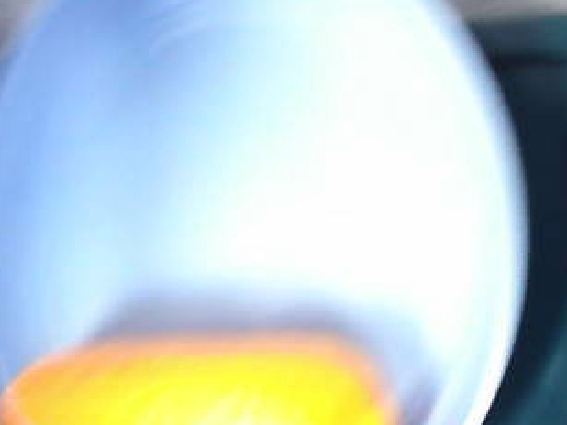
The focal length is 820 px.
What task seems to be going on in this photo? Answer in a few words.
Possibly placing or picking up an object
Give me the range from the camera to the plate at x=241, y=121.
26.4 cm
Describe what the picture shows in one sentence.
A blurry close-up shows a bright yellow-orange object at the bottom, in front of a pale bluish-white, rounded, dish-like surface with a dark teal area on the right.
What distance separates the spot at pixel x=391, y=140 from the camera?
23.2 cm
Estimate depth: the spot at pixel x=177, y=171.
27.7 cm
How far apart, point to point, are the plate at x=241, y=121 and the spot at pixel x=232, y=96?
0.9 cm
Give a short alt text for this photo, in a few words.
Blurry yellow-orange object by a pale, rounded surface
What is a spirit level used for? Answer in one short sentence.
It is used to check whether a surface is level or upright.
